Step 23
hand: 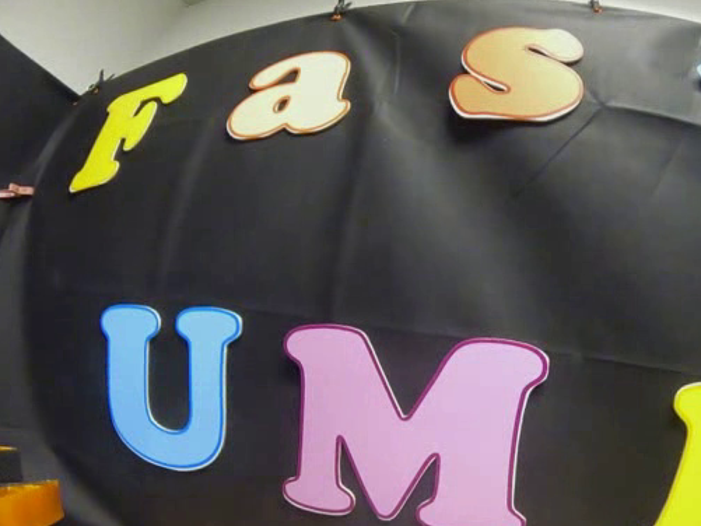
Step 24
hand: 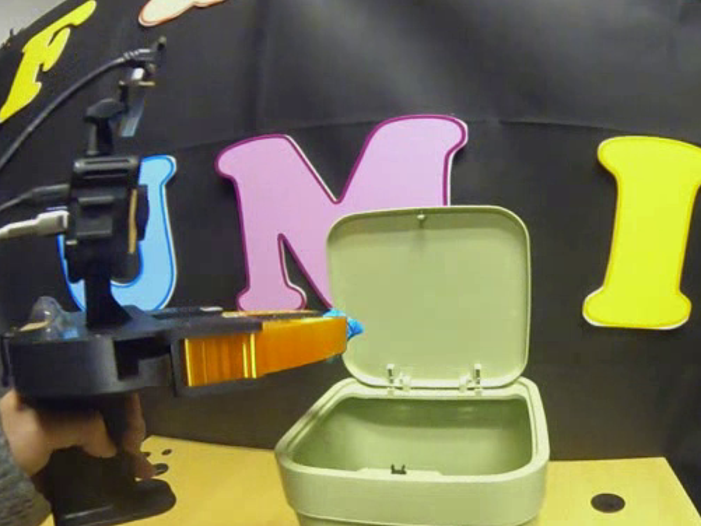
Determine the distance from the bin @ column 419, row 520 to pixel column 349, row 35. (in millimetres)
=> 639 mm
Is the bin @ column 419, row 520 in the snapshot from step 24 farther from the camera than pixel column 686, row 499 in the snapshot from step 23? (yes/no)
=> no
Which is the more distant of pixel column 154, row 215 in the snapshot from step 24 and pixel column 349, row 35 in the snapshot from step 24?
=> pixel column 154, row 215 in the snapshot from step 24
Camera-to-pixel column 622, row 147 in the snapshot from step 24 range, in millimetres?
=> 471 mm
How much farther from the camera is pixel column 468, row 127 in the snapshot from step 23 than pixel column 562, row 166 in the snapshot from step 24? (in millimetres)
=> 88 mm
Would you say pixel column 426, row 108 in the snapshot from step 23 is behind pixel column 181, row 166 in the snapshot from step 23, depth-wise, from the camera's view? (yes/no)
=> no
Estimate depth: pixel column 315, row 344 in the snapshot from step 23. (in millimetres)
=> 587 mm
